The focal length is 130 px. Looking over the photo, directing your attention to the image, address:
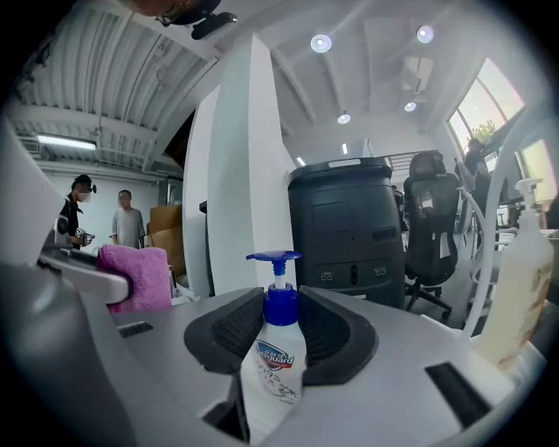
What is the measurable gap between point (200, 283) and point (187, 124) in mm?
2132

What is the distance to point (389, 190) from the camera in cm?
49.2

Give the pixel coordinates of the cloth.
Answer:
(136, 277)

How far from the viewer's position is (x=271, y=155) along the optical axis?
17.78 inches

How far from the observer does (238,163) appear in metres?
0.356

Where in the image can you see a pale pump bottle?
[512, 292]

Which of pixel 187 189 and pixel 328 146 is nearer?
pixel 187 189

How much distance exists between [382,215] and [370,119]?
6.063 metres

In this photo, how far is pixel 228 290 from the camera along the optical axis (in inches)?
14.81

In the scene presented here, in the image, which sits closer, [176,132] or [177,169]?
[176,132]

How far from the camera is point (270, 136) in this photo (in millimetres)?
460

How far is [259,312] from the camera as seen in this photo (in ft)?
0.317

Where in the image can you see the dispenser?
(274, 361)

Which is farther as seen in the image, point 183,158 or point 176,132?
point 183,158

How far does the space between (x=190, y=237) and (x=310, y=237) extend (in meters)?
1.017

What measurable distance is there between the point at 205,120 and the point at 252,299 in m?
1.817

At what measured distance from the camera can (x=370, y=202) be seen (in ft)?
1.612

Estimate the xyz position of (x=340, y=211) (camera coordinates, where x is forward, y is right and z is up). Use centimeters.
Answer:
(52.0, 25.0, 4.6)

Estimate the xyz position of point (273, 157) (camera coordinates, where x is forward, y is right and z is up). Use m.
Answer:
(0.468, -0.023, 0.247)

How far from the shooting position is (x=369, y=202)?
19.41 inches
